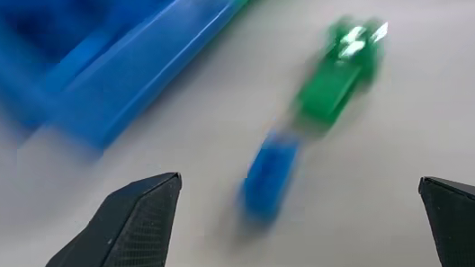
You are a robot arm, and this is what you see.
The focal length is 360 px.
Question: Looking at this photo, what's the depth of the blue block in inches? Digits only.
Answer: 6.0

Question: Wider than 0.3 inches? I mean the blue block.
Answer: yep

